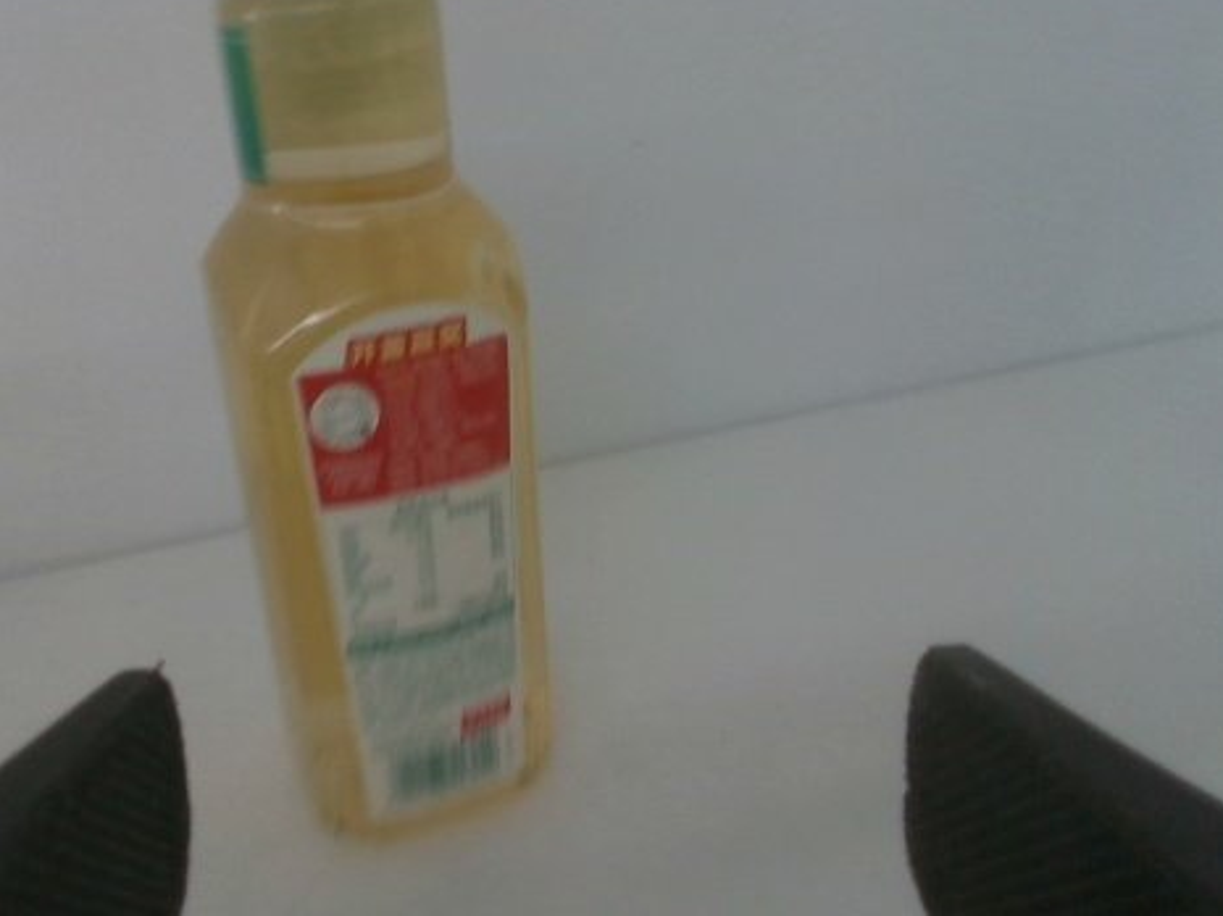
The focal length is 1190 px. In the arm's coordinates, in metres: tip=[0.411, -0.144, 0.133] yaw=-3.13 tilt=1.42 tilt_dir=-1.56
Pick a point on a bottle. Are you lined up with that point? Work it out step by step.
Bottle: at (359, 261)
Where the gripper would land if lowered straight down: below the picture
Error right in the picture: about -0.029 m
Error up in the picture: about 0.110 m
Picture right, in the arm's axes = (cos(yaw), sin(yaw)) = (cos(-3.13), sin(-3.13)) = (-1.000, -0.012)
Picture up, in the arm's axes = (-sin(yaw), cos(yaw)) = (0.012, -1.000)
Move = error right * picture right + error up * picture up = -0.029 * (-1.000, -0.012) + 0.110 * (0.012, -1.000) = (0.030, -0.110) m
Target = tip + move = (0.411, -0.144) + (0.030, -0.110) = (0.441, -0.254) m
Length of the move = sqrt(0.030^2 + (-0.110)^2) = 0.114 m
Lined up (within 0.02 m)? 0.114 >= 0.02, so no
